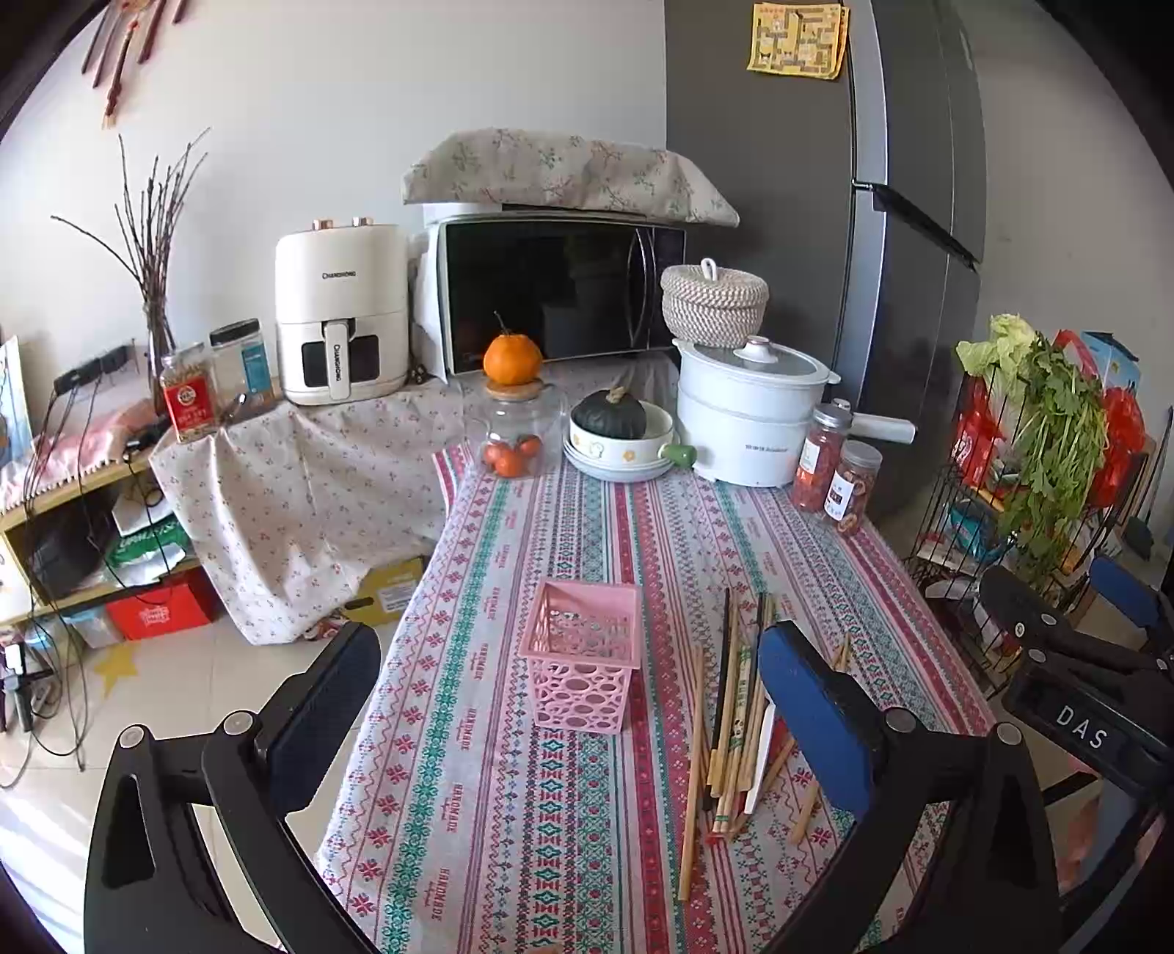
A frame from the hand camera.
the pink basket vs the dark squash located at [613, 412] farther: the dark squash
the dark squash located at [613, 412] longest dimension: 104 millimetres
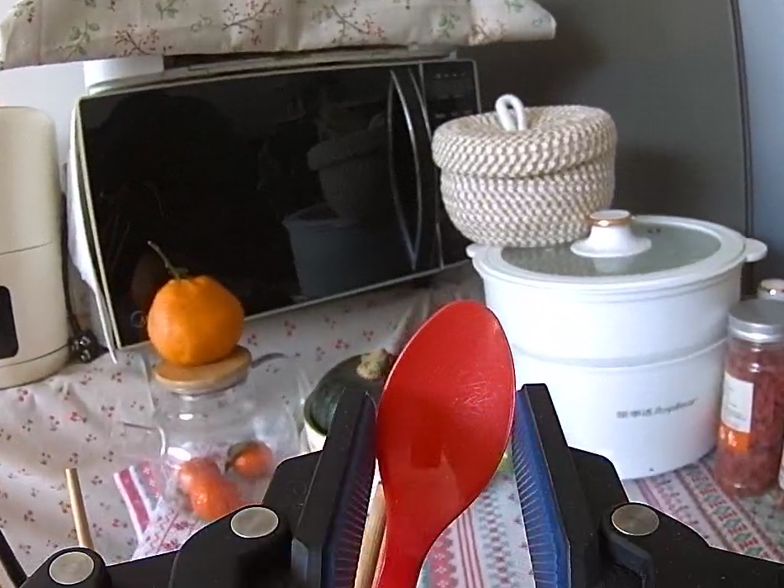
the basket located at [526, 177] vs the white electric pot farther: the basket
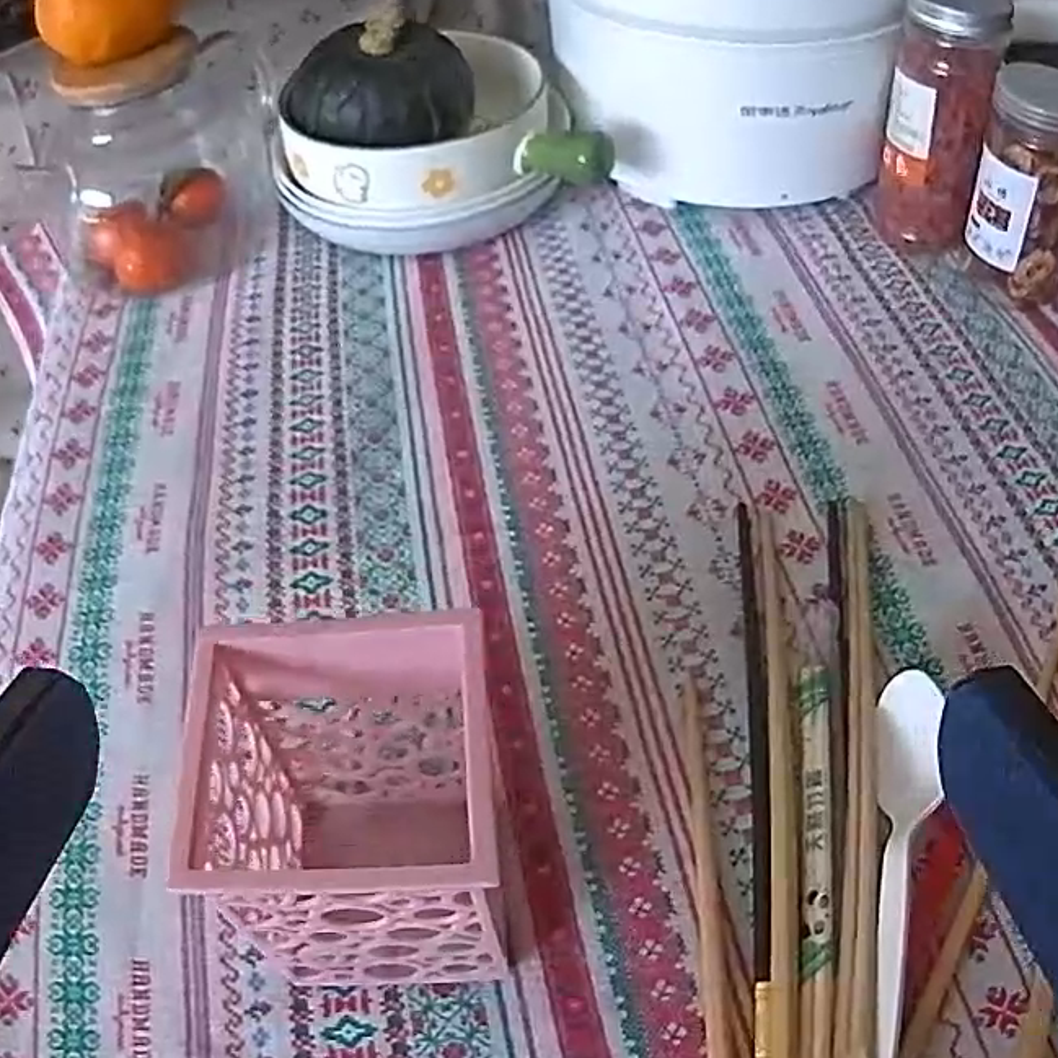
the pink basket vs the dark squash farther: the dark squash
